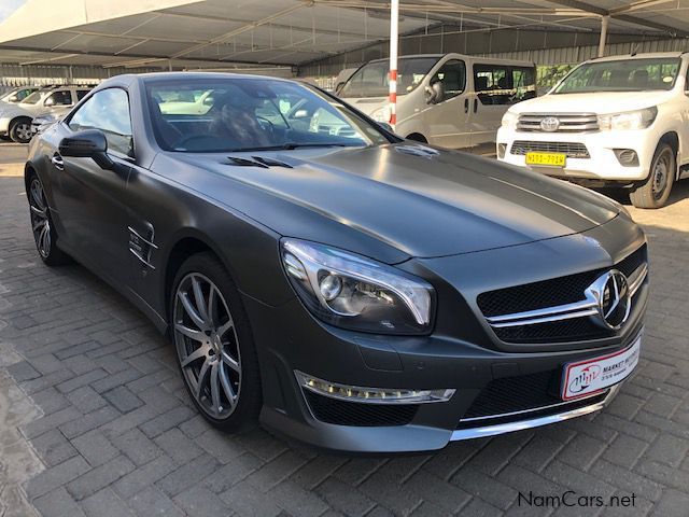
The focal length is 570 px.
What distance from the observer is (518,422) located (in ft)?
6.28

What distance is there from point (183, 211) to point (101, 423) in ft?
3.23

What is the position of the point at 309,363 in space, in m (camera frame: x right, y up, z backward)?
(-0.11, -0.33, -1.81)

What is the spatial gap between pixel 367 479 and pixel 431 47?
21953 mm

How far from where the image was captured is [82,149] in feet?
9.66

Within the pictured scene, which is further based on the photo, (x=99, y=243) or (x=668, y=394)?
(x=99, y=243)

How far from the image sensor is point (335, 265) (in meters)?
1.81

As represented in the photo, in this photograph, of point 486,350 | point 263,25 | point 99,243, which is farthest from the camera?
point 263,25

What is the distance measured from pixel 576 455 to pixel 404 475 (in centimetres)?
69

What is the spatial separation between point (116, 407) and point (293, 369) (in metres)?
1.16

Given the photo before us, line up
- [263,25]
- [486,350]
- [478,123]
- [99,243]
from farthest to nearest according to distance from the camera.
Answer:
[263,25]
[478,123]
[99,243]
[486,350]

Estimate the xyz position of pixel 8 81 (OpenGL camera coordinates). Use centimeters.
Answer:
(-1639, 863, -2778)

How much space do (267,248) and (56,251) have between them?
10.1 ft

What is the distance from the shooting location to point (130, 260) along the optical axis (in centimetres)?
289

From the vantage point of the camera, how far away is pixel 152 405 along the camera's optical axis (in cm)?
259

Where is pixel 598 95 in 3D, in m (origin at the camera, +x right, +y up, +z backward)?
(3.01, 1.93, -6.76)

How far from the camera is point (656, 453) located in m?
2.22

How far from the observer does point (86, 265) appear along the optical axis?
3.64 metres

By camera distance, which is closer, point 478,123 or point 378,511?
point 378,511

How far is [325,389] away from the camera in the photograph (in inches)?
71.5

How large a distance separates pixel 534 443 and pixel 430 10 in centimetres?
1255

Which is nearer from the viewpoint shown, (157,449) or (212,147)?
(157,449)

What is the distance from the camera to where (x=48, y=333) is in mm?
3354
